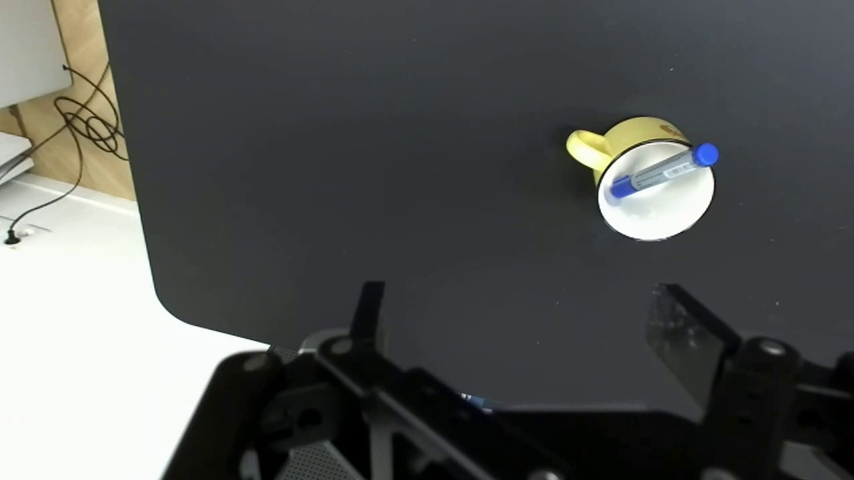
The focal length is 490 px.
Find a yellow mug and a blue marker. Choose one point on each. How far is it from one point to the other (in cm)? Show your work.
Yellow mug: at (594, 149), depth ≈ 46.1 cm
Blue marker: at (695, 159), depth ≈ 37.6 cm
Difference in the image plane ≈ 5.4 cm
Depth difference = 46.1 - 37.6 = 8.5 cm
Straight-line distance = √(difference in the image plane² + depth difference²) = √(5.4² + 8.5²) = 10.1 cm
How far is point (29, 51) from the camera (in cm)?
131.2
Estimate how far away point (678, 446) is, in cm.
8.6
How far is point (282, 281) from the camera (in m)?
0.669
